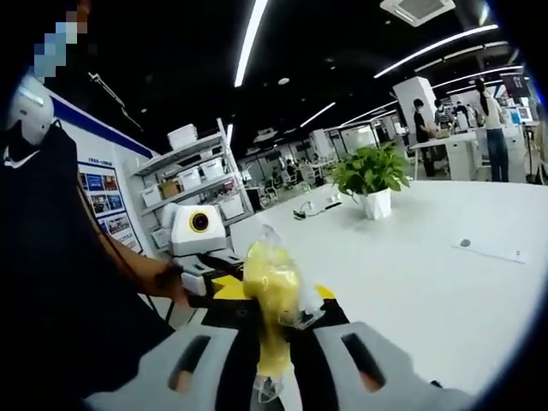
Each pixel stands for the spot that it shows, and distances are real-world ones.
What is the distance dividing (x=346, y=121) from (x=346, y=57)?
2.63 metres

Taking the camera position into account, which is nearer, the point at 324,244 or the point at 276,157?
the point at 324,244

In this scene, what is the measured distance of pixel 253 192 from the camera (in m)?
2.87

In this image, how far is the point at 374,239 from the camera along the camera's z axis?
1.939 ft

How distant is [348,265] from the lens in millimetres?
518

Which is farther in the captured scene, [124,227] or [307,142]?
[307,142]

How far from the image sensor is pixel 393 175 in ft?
2.08

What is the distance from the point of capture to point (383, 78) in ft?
10.58

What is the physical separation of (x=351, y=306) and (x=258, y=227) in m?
1.03

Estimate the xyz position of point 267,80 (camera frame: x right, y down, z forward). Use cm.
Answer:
(-14.4, -232.1, 288.0)

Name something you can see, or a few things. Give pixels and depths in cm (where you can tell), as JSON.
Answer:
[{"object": "yellow silicone block", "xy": [270, 287]}, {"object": "potted plant", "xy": [370, 175], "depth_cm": 62.3}, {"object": "worktop", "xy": [411, 274], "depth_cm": 34.4}]

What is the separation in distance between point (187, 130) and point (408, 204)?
2.65 m

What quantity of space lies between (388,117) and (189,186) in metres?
5.39

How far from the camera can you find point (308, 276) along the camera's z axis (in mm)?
548

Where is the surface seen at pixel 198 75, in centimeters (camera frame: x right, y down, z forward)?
(-116.0, -191.5, 204.7)

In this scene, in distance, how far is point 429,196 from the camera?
679 mm

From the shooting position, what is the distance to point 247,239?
3.750ft

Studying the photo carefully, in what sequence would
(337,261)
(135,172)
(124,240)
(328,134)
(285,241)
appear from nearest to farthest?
(337,261), (285,241), (124,240), (135,172), (328,134)
